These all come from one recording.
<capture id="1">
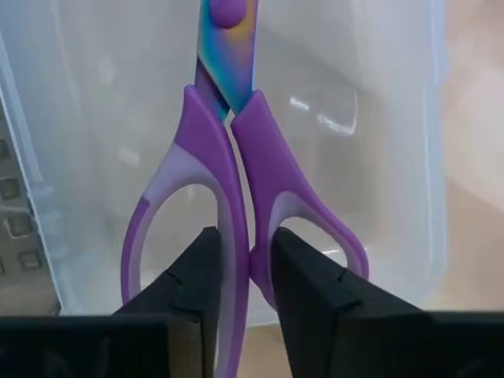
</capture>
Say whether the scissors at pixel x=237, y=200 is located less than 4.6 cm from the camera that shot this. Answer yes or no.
no
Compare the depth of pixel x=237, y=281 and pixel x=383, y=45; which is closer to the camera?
pixel x=237, y=281
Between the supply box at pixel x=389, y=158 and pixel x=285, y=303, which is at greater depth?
the supply box at pixel x=389, y=158
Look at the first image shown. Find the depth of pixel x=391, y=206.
approx. 15.2 cm
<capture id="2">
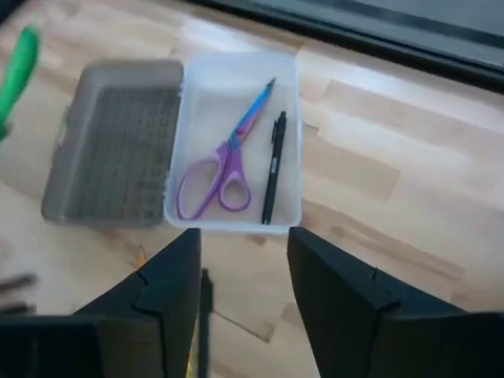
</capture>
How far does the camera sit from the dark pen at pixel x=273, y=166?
approx. 37.5 cm
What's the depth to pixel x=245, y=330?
approx. 31.9 cm
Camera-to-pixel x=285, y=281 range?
approx. 33.7 cm
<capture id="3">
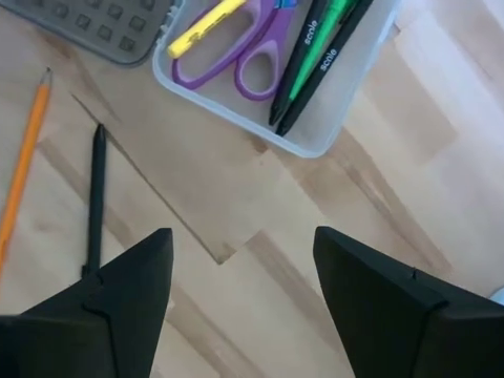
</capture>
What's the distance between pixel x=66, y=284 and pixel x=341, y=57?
approx. 27.0 cm
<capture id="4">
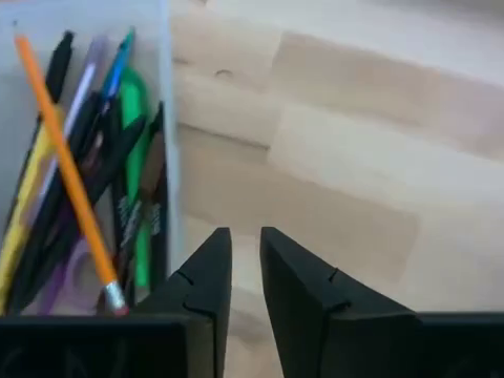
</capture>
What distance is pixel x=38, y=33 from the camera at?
approx. 23.1 cm
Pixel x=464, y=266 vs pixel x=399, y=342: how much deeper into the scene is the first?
approx. 16.9 cm
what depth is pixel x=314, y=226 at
approx. 21.6 cm
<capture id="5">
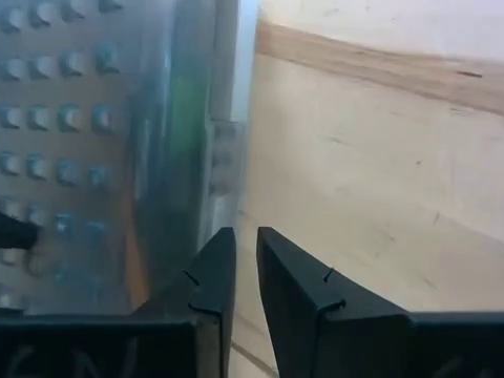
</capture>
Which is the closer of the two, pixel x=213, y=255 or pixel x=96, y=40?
pixel x=213, y=255
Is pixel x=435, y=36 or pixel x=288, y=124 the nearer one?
pixel x=435, y=36
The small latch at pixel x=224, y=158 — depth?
approx. 12.8 cm
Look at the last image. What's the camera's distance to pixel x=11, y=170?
approx. 12.7 cm
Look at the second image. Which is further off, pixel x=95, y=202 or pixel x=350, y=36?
pixel x=350, y=36
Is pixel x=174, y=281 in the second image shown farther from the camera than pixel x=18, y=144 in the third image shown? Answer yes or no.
no
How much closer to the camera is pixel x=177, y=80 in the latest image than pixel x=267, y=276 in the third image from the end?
15.9 cm
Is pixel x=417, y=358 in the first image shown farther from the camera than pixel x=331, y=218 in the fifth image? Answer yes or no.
no
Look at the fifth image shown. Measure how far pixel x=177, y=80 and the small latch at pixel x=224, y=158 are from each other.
approx. 3.3 cm
